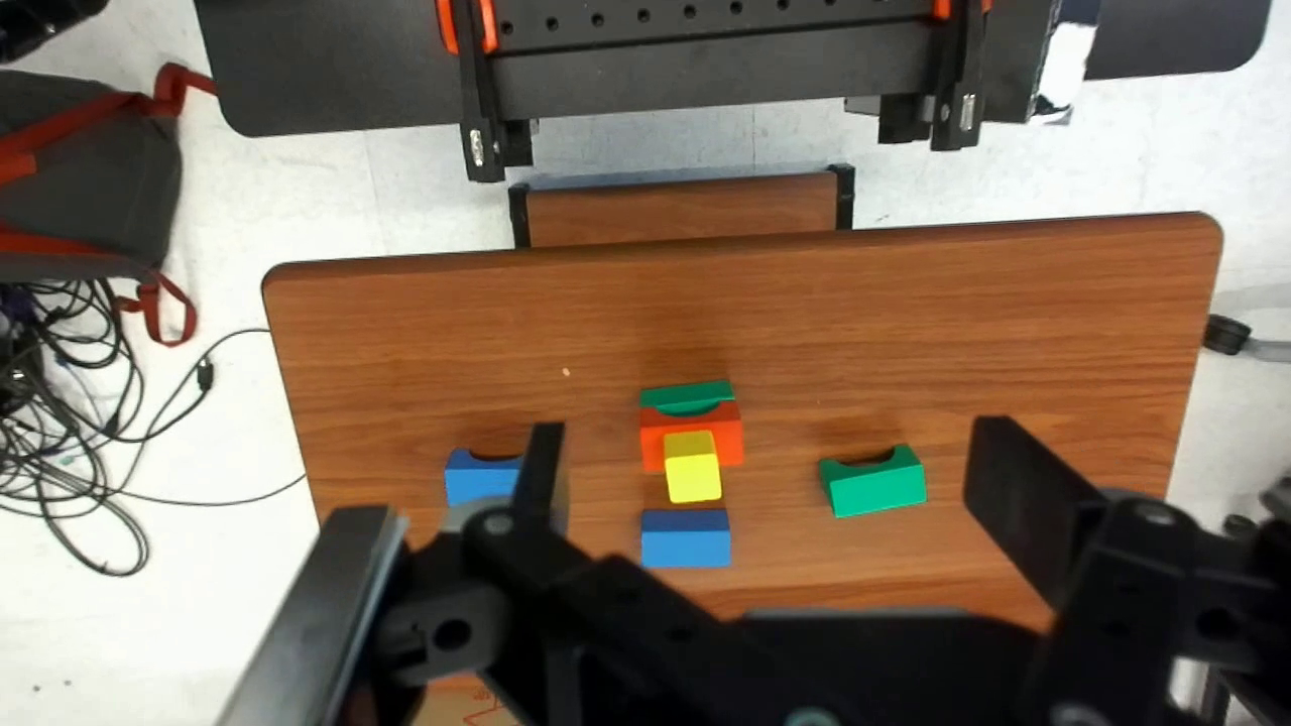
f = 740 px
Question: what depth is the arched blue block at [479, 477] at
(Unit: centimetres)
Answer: 48.1cm

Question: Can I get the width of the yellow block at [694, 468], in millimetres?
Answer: 31mm

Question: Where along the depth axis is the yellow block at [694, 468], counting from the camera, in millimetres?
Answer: 407mm

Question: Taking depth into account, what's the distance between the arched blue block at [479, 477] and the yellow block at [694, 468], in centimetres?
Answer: 15.5cm

